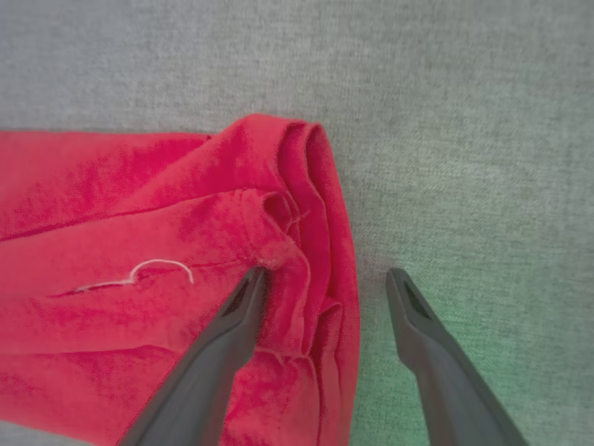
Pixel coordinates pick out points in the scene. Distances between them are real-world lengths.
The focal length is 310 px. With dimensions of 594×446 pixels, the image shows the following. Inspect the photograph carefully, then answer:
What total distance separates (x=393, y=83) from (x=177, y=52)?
0.271 ft

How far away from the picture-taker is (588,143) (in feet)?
0.298

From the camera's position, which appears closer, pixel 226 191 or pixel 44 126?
pixel 226 191

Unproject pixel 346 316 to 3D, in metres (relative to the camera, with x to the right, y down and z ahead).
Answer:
(0.016, 0.030, 0.098)

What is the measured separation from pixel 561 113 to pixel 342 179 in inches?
3.01

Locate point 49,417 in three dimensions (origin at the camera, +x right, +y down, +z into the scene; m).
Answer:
(-0.096, 0.076, 0.121)

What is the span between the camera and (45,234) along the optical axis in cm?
11.4

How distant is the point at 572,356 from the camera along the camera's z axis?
0.091 m

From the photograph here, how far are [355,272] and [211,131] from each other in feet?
0.239

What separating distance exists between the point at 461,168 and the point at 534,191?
0.025 meters

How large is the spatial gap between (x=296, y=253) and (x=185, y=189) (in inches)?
1.73

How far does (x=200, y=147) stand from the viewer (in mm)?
104

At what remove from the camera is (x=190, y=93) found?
118 mm

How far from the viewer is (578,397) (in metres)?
0.090

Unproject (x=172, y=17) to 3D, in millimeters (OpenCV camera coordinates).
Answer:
(-48, -80, 120)

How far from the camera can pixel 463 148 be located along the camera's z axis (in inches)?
3.89

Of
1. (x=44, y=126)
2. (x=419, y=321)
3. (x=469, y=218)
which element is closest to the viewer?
(x=419, y=321)

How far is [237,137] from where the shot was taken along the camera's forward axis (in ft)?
0.325

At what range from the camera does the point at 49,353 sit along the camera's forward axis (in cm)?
11.6

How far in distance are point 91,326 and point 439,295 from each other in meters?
0.122

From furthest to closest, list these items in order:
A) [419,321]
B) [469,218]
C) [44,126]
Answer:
[44,126] → [469,218] → [419,321]

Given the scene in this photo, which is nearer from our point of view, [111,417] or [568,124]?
[568,124]
